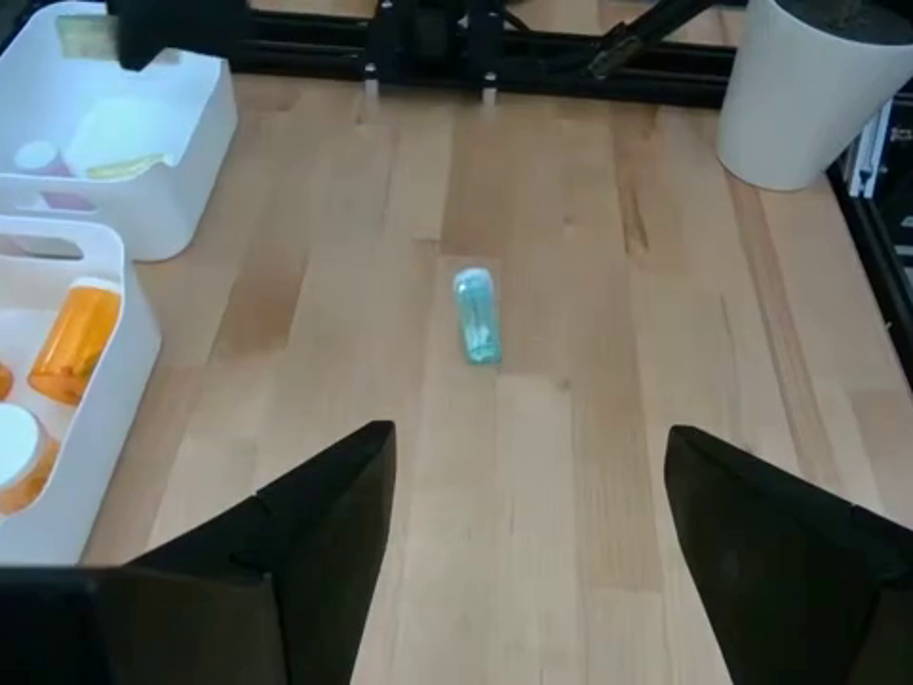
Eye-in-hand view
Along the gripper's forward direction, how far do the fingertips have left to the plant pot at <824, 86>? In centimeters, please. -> 37.3
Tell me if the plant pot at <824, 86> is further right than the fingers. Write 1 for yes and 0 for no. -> 1
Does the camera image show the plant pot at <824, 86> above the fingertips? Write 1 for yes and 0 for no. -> 1
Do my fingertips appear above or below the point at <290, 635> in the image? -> above
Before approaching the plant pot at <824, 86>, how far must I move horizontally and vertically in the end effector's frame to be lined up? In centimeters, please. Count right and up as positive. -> (23.4, 8.3)
